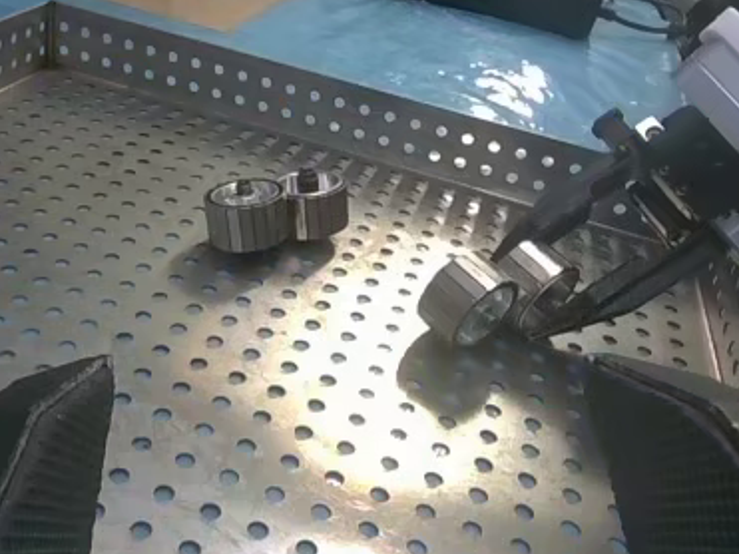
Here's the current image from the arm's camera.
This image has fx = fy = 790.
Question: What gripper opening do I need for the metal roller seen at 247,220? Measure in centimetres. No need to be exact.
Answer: 3 cm

